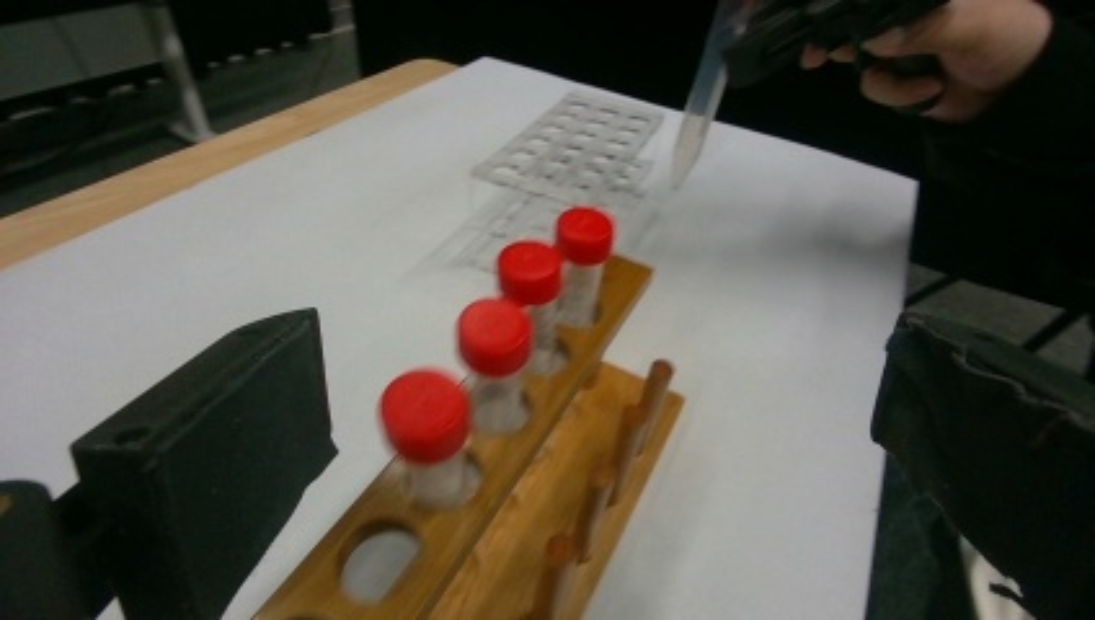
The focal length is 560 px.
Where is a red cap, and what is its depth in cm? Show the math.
Position in the image: (491, 326)
Edge pixels: (494, 300), (494, 375)
Apparent size = 375 - 300 = 75 px
Real size: about 2.1 cm
Distance = focal length * real size / apparent size = 560 * 2.1 / 75 = 15.7 cm
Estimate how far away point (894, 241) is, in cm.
45.2
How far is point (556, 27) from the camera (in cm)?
122.2
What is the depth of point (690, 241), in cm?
42.8
